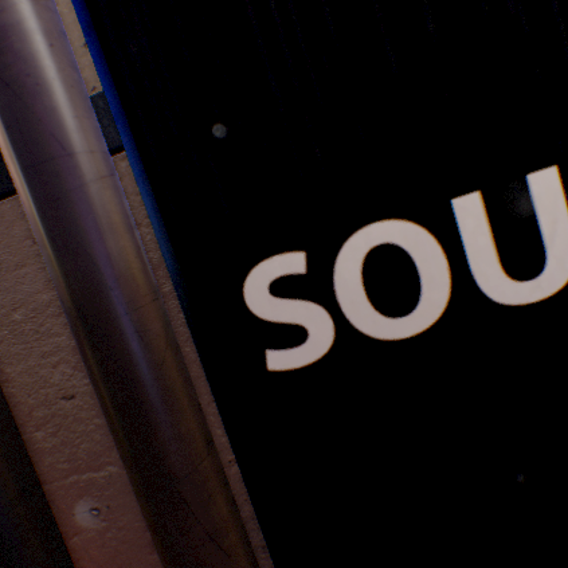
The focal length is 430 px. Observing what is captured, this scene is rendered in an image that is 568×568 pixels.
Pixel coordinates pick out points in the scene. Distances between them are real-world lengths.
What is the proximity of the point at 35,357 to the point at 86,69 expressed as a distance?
851 mm

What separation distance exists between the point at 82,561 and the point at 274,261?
4.00 feet

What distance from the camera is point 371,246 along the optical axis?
0.95 metres

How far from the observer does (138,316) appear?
88 centimetres

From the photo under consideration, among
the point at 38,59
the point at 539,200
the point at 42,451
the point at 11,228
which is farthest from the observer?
the point at 42,451

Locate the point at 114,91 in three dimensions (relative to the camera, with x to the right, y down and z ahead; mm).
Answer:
(-397, -449, 996)

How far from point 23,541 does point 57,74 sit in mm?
1060

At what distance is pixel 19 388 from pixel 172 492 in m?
0.73

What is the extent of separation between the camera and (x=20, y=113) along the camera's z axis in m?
0.81

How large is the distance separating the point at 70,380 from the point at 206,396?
0.43 meters

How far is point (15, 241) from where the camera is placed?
1.24 metres

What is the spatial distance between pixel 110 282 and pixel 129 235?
4.4 inches

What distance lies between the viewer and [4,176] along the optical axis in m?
1.22

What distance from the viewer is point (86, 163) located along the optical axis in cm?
86

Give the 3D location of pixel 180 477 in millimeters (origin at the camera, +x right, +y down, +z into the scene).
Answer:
(-220, 410, 899)

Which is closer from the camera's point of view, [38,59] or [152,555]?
[38,59]

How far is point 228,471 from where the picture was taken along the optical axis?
4.18 ft

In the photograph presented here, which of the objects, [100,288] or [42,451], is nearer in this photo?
[100,288]

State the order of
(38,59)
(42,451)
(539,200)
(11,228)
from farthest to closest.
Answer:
(42,451) → (11,228) → (539,200) → (38,59)

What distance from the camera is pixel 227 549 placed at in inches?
37.0

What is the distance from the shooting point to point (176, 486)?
896mm

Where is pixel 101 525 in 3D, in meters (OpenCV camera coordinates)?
(-0.59, 0.77, 1.35)

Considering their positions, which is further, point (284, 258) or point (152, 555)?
point (152, 555)
